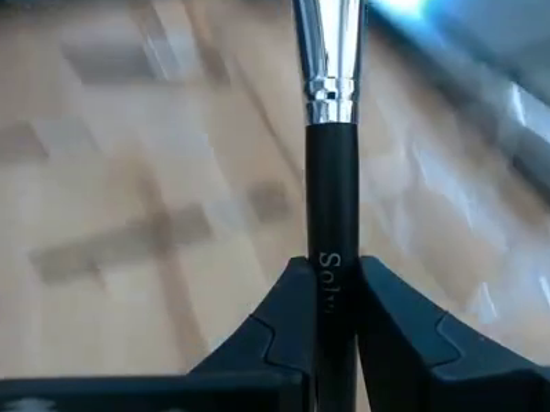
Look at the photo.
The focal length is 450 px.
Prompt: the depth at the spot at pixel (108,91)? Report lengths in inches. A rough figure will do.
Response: It's roughly 17 inches from the lens.

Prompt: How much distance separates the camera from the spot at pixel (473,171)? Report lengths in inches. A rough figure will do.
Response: Depth: 13 inches.

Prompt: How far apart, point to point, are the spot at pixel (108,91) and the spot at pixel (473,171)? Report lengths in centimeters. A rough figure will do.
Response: Around 33 centimeters.

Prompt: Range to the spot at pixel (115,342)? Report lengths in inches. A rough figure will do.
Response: The camera is 10 inches from the spot at pixel (115,342).

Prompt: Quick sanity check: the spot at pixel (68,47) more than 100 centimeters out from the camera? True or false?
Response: False

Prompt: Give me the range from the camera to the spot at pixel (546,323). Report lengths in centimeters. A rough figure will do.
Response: Its depth is about 23 centimeters.

